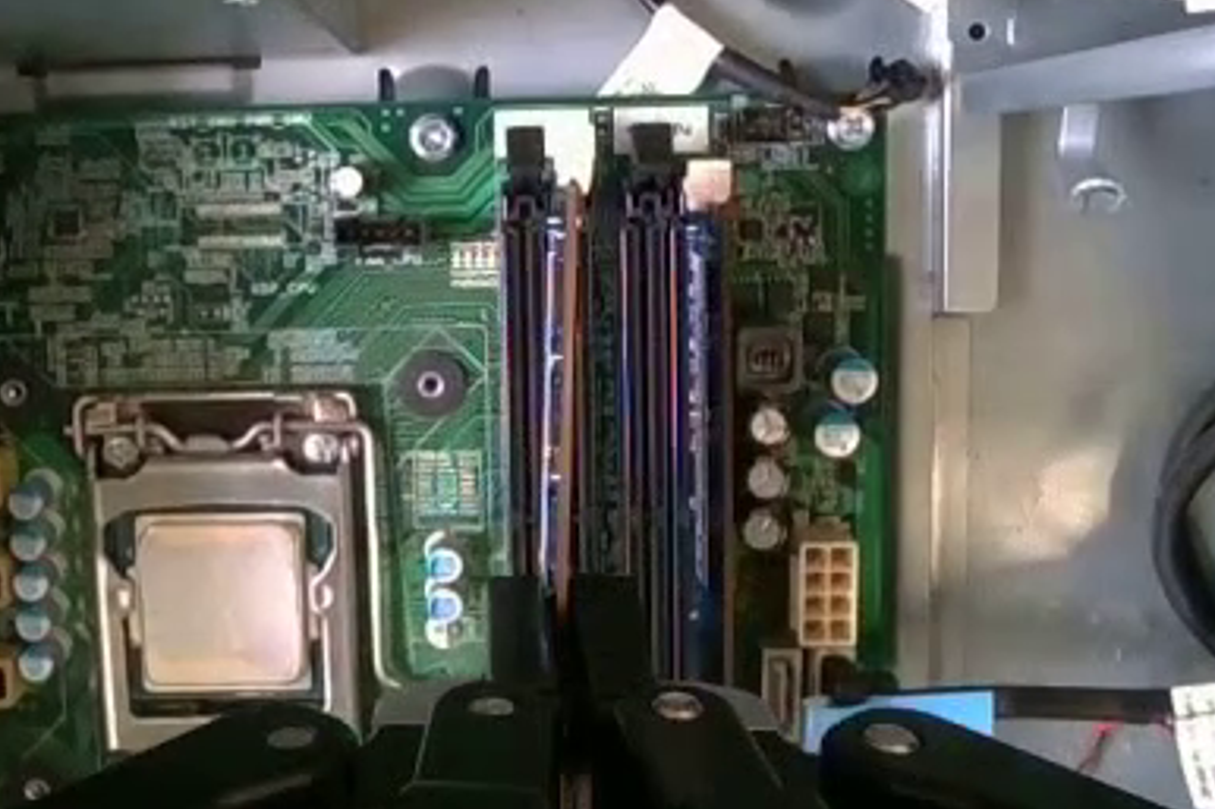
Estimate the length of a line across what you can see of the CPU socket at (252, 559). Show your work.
Real span ≈ 4.8 cm
Edges: (98, 576), (367, 547)
Apparent span = √((367 − 98)² + (576 − 547)²) = 271 px
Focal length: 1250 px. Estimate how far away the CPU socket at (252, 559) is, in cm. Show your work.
Depth = focal length × real span ÷ apparent span = 1250 × 4.8 ÷ 271 = 22.1 cm
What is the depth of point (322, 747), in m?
0.113
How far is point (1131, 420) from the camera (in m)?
0.237
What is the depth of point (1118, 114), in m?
0.231
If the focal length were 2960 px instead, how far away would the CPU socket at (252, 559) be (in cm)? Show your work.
Depth = focal length × real span ÷ apparent span = 2960 × 4.8 ÷ 271 = 52.4 cm
